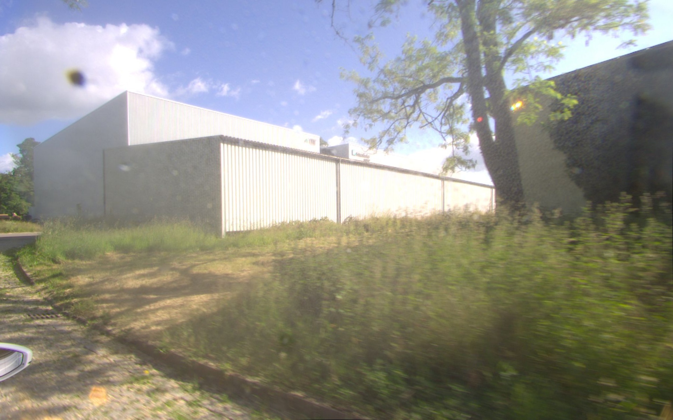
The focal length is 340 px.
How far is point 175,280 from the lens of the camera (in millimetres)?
7065

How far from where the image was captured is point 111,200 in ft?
74.6

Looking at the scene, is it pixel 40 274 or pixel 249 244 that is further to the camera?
pixel 249 244

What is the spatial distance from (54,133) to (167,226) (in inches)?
2445

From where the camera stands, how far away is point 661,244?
379 cm

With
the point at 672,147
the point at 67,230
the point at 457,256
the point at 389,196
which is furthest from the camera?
the point at 389,196

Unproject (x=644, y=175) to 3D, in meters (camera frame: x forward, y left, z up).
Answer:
(8.10, -7.23, 0.93)

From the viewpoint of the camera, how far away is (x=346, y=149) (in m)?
67.9

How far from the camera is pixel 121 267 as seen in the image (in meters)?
8.68

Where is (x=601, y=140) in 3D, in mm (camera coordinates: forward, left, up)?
(8860, -6805, 1886)

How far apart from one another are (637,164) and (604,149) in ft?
2.51

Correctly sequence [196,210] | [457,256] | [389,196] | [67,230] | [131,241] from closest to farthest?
[457,256] → [131,241] → [67,230] → [196,210] → [389,196]

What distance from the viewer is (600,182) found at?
29.4 feet

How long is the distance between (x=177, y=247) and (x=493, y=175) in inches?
388

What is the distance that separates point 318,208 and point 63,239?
36.0ft

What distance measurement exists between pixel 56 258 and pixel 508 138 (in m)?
12.7

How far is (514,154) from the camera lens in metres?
7.99

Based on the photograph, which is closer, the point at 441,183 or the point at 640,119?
the point at 640,119

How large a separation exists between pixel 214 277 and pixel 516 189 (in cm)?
691

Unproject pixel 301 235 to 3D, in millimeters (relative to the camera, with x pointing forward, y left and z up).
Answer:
(14652, 1485, -755)

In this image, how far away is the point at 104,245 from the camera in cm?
1090

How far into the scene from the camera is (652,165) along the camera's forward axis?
8.35 meters

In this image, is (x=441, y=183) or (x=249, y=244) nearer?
(x=249, y=244)
